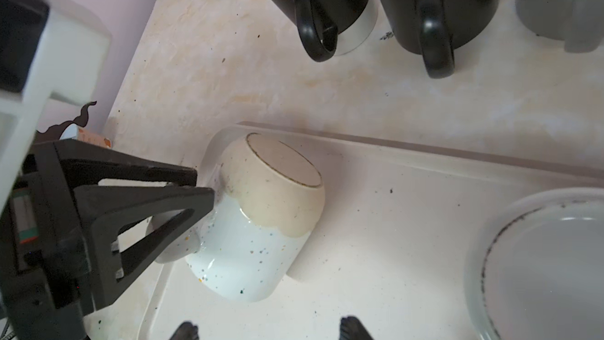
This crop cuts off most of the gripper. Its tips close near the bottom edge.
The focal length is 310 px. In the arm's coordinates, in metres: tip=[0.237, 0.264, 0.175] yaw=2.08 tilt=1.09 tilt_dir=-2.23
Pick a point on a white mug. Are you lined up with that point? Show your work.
White mug: pixel (241, 247)
Spot straight below the gripper: (403, 333)
Gap right in the picture ~ -0.072 m
Gap up in the picture ~ 0.048 m
Picture right, in the arm's axes = (cos(yaw), sin(yaw)) = (cos(2.08), sin(2.08)) = (-0.487, 0.873)
Picture up, in the arm's axes = (-sin(yaw), cos(yaw)) = (-0.873, -0.487)
Move = gap right * picture right + gap up * picture up = -0.072 * (-0.487, 0.873) + 0.048 * (-0.873, -0.487) = (-0.007, -0.086) m
New position = tip + move = (0.237, 0.264) + (-0.007, -0.086) = (0.230, 0.178) m
Length of the move = sqrt((-0.007)**2 + (-0.086)**2) = 0.086 m
Lined up (within 0.02 m)? 0.086 >= 0.02, so no
